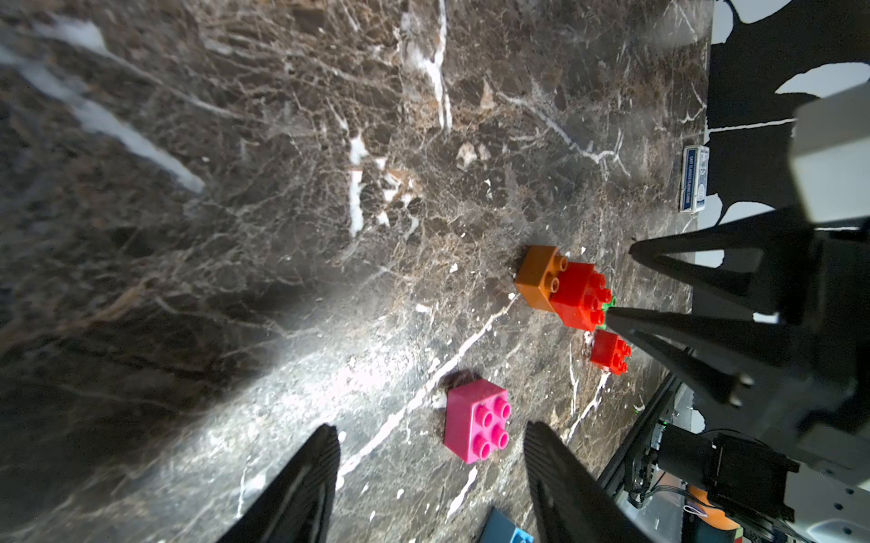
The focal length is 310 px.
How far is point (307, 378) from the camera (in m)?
0.124
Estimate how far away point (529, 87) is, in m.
0.202
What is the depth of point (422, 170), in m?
0.151
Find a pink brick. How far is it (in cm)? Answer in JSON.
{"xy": [478, 408], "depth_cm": 16.6}
